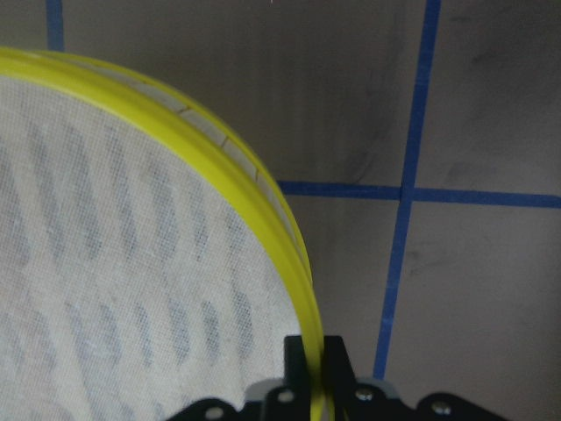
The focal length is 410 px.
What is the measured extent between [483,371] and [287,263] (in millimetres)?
293

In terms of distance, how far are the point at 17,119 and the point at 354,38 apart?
0.666ft

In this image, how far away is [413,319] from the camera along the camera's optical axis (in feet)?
1.058

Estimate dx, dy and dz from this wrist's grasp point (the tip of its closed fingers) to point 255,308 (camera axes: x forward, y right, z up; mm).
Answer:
(15, -24, 17)

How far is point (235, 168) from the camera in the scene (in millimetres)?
122

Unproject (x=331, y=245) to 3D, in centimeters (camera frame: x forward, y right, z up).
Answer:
(30.3, 3.4, -2.8)

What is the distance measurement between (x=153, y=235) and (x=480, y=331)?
11.10 inches

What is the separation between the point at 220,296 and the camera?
0.177m

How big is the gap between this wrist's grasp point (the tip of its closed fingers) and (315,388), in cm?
1.8

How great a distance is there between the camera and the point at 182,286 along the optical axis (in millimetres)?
177

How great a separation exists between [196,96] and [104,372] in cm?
17.3

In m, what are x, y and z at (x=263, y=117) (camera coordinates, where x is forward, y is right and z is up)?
(0.276, -0.015, 0.062)

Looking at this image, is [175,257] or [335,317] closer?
[175,257]

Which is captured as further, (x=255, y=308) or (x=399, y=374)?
(x=399, y=374)

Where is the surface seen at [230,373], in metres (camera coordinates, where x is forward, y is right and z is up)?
(0.189, -0.026, -0.077)

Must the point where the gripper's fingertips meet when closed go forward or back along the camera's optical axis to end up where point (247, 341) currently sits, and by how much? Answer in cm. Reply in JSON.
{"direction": "forward", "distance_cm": 2.2}

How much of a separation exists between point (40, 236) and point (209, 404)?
0.375 feet

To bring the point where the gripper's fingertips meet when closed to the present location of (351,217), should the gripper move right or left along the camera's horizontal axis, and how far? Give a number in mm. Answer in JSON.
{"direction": "right", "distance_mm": 37}

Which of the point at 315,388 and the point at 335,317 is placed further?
the point at 335,317

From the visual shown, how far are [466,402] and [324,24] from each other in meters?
0.234

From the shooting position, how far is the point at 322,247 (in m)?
0.302

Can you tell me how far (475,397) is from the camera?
0.345 meters

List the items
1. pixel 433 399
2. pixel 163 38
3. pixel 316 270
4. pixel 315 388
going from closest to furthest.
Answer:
pixel 433 399
pixel 315 388
pixel 163 38
pixel 316 270

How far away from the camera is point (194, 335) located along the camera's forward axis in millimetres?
184

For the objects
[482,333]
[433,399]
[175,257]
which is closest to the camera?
[433,399]

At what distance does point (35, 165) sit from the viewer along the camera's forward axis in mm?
160

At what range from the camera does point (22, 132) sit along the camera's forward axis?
154mm
